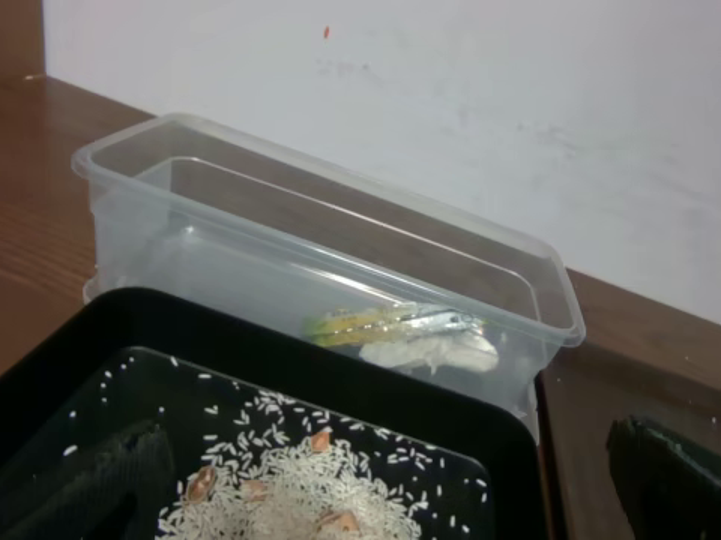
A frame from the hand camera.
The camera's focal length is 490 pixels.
Q: What is the lateral distance, with direction, from the gripper tips to the black tray at <3, 437>? Round it. Write numbers in words.
A: Seventeen centimetres left.
Q: How much further along its pointing direction must the tool tip go to reach the level of the black tray at <3, 437>? Round it. Write numbers in words.
A: Nine centimetres.
